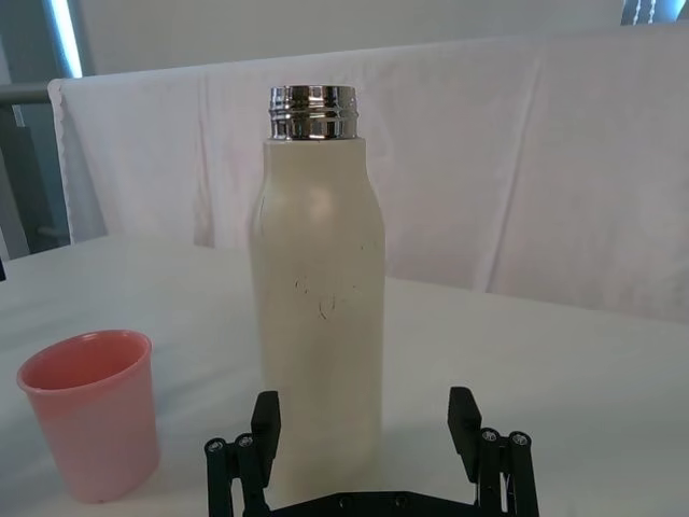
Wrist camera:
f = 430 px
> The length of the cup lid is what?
Roughly 34 mm at its longest.
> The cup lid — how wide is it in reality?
About 20 mm.
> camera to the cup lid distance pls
Roughly 164 mm.
